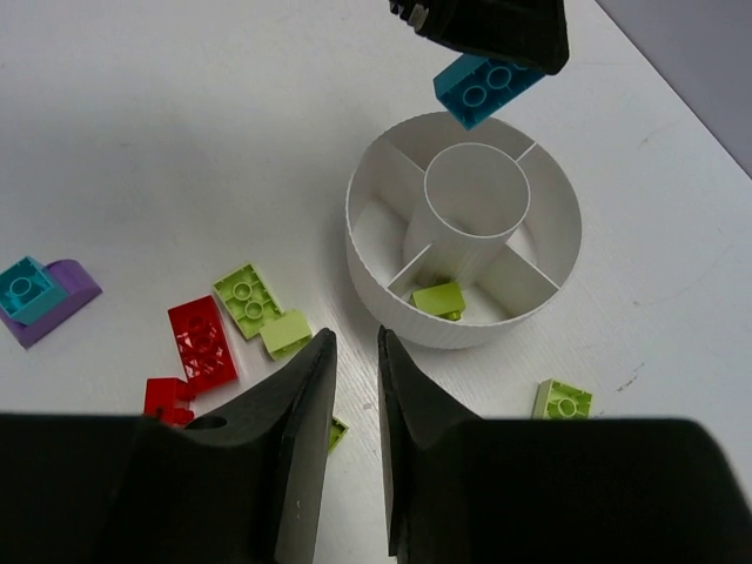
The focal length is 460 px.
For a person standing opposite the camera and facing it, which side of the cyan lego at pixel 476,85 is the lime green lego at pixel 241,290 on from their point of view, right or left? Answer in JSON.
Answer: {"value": "right"}
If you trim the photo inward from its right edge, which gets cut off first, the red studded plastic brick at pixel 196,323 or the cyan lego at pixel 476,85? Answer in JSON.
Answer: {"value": "the cyan lego"}
